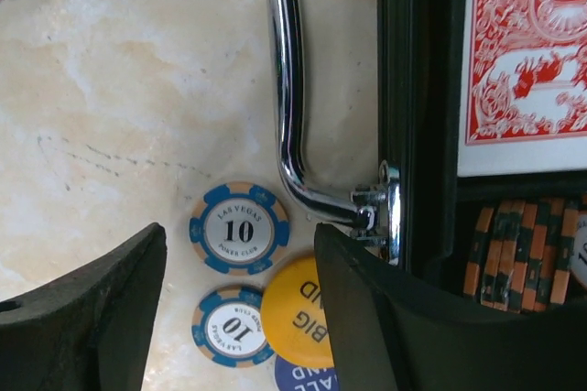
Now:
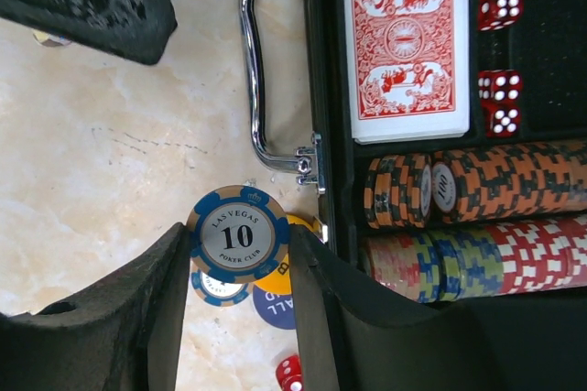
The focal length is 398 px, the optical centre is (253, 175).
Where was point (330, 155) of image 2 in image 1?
[412, 202]
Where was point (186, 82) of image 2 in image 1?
[177, 68]
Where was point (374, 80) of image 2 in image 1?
[501, 75]
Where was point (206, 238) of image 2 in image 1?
moved
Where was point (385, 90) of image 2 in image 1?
[520, 93]
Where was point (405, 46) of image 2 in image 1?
[569, 12]
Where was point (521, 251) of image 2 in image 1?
out of view
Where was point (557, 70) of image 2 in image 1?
out of view
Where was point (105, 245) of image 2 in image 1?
hidden
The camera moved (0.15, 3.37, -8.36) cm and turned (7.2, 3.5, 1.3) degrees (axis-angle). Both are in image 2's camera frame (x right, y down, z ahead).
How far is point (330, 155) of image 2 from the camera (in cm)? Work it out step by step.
In image 1: (412, 202)
Lens distortion: small
Without the rotation = (412, 202) rotated by (-7.2, -3.5, -1.3) degrees = (388, 248)
Shift in y = 248 - 155 = 93 px
Pixels from centre = 248 - 175 = 73 px
Depth = (focal length * move down - pixels from centre * move ahead) / shift = (398 * 3.37 - 73 * (-8.36)) / 93 = (1341.26 - (-610.28)) / 93 = 1951.54 / 93 = 21.0 cm
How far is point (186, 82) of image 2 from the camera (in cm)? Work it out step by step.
In image 1: (177, 68)
Lens distortion: small
Without the rotation = (177, 68) rotated by (-7.2, -3.5, -1.3) degrees = (152, 121)
Shift in y = 121 - 82 = 39 px
Pixels from centre = 121 - 175 = -54 px
Depth = (focal length * move down - pixels from centre * move ahead) / shift = (398 * 3.37 - (-54) * (-8.36)) / 39 = (1341.26 - 451.44) / 39 = 889.82 / 39 = 22.8 cm
